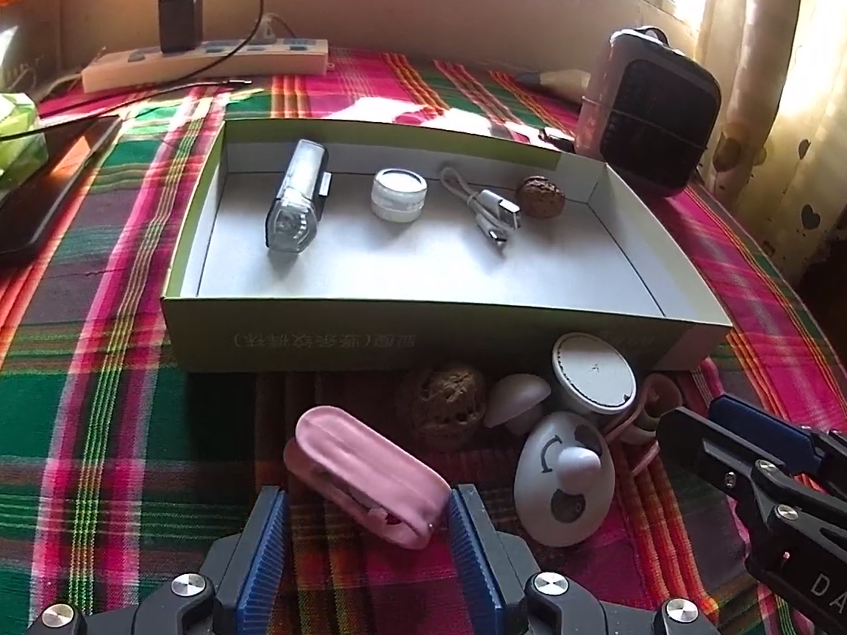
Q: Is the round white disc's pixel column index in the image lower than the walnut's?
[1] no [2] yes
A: 1
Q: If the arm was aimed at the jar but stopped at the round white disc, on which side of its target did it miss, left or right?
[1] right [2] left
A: 1
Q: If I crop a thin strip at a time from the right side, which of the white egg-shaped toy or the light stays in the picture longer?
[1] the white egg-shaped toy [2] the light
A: 2
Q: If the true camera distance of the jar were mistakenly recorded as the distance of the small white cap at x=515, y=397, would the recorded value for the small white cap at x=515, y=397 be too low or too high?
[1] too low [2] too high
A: 2
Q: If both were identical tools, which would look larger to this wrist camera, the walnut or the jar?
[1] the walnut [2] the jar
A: 1
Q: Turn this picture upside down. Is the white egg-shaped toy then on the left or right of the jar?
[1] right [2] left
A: 2
